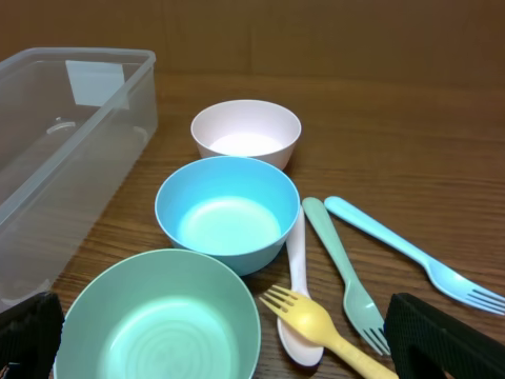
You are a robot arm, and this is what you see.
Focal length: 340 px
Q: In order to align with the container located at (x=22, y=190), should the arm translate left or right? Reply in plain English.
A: In this image, the container located at (x=22, y=190) sits on the gripper's left.
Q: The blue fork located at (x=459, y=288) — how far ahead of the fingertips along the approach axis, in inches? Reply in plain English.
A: Depth-wise, along the approach, the blue fork located at (x=459, y=288) lies in front of the fingers by 5.1 inches.
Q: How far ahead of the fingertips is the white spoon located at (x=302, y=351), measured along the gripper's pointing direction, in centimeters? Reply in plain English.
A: Along the tool axis, the white spoon located at (x=302, y=351) sits beyond the tool tip by 8.5 centimeters.
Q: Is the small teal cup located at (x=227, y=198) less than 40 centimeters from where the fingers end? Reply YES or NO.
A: YES.
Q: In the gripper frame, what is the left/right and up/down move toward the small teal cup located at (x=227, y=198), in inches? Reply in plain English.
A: To line the gripper up with the small teal cup located at (x=227, y=198) in its own frame, it should move 0.3 inches to the right and 3.2 inches down.
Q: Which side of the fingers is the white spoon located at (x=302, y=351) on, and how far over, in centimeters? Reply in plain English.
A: Lining my fingers up with the white spoon located at (x=302, y=351) takes a sideways move of 5.4 centimeters to the right.
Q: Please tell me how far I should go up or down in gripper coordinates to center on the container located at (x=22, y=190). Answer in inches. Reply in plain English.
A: In the gripper's own frame, the vertical correction needed to align with the container located at (x=22, y=190) is 0.8 inches down.
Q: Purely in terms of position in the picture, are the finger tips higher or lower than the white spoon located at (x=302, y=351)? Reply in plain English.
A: In the picture, the finger tips appear higher than the white spoon located at (x=302, y=351).
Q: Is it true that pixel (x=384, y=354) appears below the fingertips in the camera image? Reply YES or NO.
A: YES.
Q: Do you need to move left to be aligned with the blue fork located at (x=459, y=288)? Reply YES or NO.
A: NO.
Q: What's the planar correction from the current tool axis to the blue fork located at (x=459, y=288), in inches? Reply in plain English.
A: The sideways and vertical offset from the gripper's axis to the blue fork located at (x=459, y=288) is 7.1 inches to the right and 4.0 inches down.
